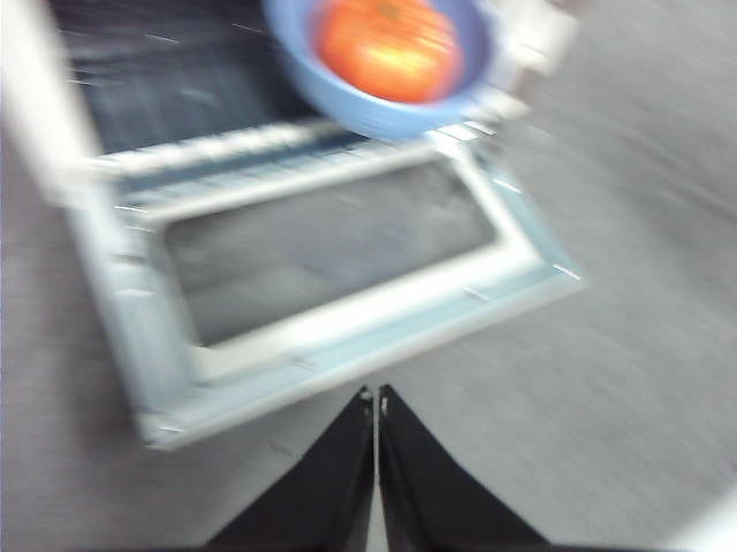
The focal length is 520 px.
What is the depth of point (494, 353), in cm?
37.2
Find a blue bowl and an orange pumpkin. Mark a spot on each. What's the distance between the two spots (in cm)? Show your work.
Blue bowl: at (364, 114), depth ≈ 31.1 cm
Orange pumpkin: at (395, 48), depth ≈ 32.7 cm
Difference in the image plane ≈ 5.0 cm
Depth difference = 32.7 − 31.1 = 1.6 cm
Distance = √(difference in the image plane² + depth difference²) = √(5.0² + 1.6²) = 5.2 cm
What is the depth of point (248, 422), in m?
0.31
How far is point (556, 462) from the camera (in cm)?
34.5
